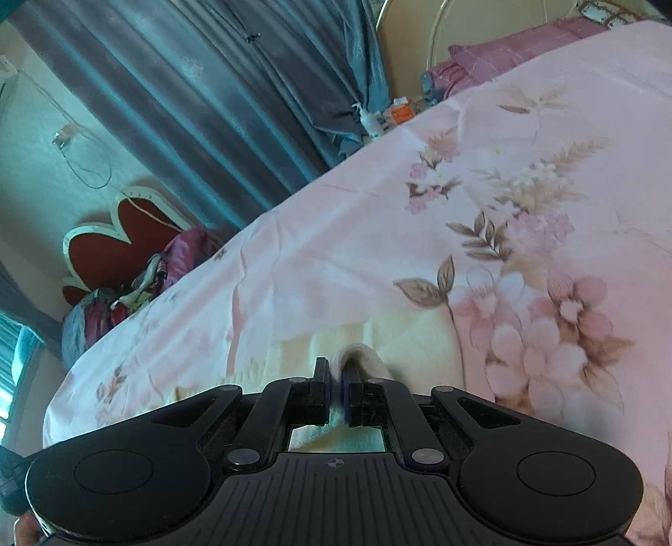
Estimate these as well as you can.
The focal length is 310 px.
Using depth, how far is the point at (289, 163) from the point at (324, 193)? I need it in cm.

115

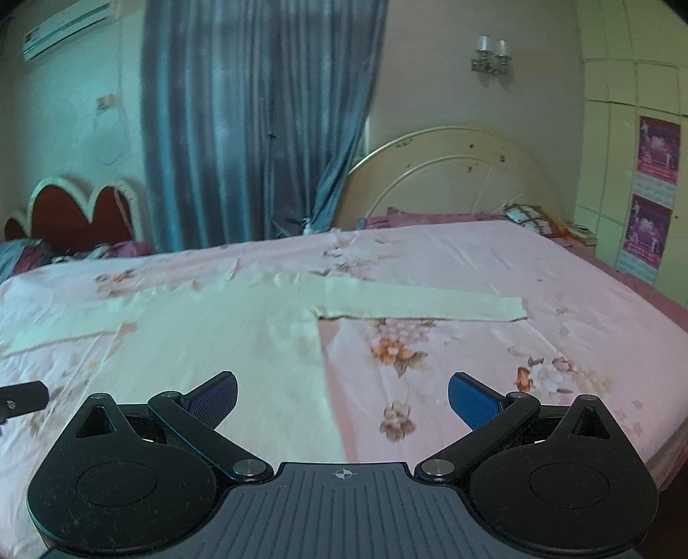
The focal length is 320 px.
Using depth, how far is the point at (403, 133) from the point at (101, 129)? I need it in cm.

195

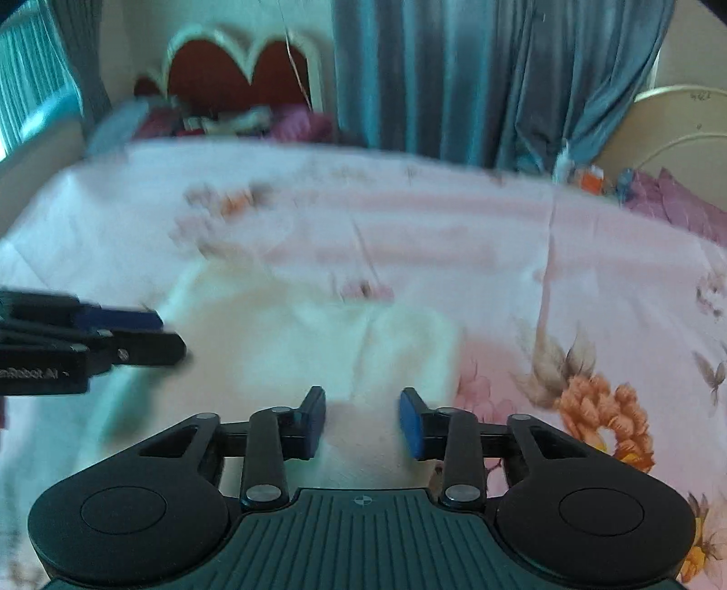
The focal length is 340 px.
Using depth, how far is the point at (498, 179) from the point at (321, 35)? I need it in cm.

134

